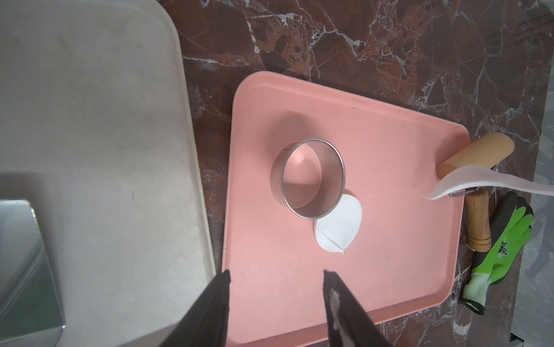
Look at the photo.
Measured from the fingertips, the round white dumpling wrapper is 153 mm away.
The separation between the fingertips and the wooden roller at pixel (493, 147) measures 369 mm.
